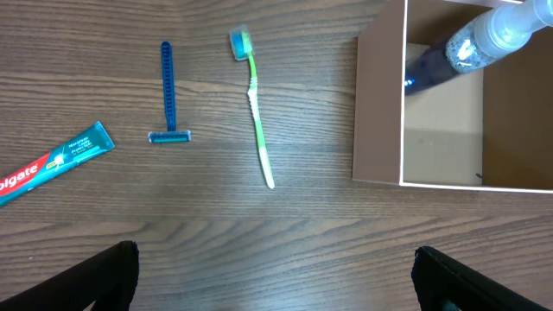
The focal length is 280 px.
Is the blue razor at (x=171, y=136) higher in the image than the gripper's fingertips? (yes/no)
Yes
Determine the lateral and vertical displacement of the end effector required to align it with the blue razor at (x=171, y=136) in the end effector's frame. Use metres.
0.115 m left, then 0.043 m down
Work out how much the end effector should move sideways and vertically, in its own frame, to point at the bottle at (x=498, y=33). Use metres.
0.189 m right, then 0.062 m up
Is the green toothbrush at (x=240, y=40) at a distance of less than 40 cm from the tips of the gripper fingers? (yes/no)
Yes
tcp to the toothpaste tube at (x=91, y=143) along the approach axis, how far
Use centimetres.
~19.8 cm
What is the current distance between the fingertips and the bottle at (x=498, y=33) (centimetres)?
~27.5 cm
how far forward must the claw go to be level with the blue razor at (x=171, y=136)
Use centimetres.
~21.2 cm
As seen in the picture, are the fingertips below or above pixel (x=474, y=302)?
Above
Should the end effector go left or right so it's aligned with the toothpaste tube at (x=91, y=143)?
Left
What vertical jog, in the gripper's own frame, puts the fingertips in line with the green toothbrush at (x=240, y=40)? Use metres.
0.051 m up
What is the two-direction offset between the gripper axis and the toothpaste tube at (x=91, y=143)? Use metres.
0.196 m left, then 0.045 m down
